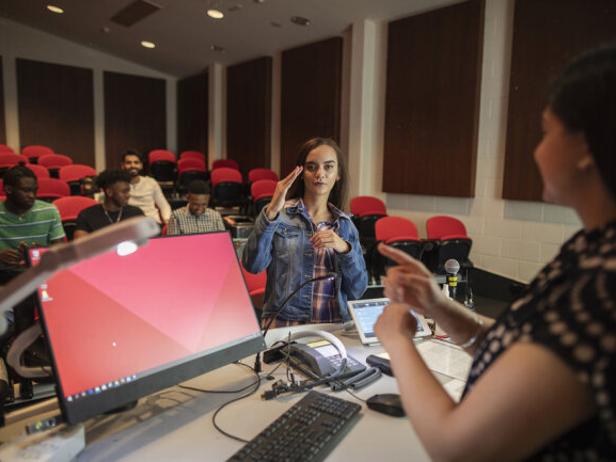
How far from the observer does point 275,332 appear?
5.23 feet

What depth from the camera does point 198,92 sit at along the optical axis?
9828 mm

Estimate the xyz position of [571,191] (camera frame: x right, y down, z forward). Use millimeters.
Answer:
(393, -59, 624)

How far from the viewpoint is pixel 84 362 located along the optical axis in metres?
0.88

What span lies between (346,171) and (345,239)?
17.2 inches

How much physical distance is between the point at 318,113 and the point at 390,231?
311cm

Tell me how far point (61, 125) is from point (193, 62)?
328cm

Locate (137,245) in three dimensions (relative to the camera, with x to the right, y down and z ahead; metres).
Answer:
(-0.25, 0.02, 0.62)

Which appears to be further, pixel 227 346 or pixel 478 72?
pixel 478 72

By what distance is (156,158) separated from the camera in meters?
9.12

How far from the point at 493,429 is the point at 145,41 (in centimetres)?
954

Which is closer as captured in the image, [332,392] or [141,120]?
[332,392]

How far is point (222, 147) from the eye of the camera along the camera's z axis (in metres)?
9.34

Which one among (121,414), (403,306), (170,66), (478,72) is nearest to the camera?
(403,306)

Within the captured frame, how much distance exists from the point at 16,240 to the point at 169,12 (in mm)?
5137

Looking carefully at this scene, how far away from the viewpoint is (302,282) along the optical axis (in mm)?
1874

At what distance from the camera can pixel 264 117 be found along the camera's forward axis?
808cm

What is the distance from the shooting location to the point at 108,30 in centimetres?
836

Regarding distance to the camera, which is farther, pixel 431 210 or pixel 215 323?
pixel 431 210

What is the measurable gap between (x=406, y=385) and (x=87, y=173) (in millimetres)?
7877

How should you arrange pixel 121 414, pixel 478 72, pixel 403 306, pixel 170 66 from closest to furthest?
1. pixel 403 306
2. pixel 121 414
3. pixel 478 72
4. pixel 170 66

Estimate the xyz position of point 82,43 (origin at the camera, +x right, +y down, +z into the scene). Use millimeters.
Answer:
(-4943, -4128, 9487)

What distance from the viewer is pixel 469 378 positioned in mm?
757
